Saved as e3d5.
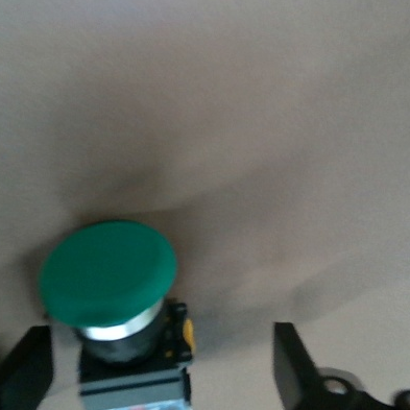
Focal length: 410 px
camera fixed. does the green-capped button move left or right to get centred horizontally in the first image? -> right
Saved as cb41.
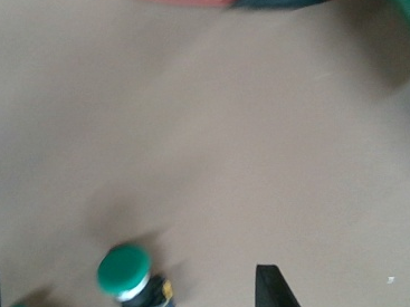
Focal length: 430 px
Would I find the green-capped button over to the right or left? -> left
